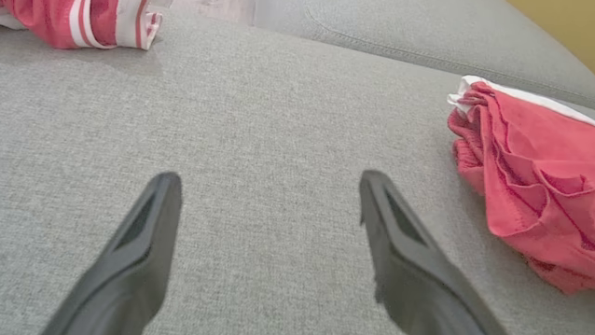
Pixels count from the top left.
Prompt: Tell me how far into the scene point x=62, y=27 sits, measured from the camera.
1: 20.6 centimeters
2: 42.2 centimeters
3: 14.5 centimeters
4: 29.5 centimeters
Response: 4

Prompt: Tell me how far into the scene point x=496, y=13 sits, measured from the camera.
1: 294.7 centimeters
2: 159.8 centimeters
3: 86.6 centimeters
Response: 3

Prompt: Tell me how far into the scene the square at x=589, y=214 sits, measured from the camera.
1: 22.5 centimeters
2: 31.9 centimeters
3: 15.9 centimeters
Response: 1

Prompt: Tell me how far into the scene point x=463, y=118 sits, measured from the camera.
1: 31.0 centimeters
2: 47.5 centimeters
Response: 1

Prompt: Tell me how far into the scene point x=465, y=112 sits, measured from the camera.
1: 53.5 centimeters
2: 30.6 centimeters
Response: 2

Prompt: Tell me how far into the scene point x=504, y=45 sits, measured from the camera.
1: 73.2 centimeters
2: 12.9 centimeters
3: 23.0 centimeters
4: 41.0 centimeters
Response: 1

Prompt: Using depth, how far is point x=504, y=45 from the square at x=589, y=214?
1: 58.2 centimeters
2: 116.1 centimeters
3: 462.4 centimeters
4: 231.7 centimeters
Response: 1

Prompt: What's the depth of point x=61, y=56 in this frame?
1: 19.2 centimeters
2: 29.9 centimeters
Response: 2

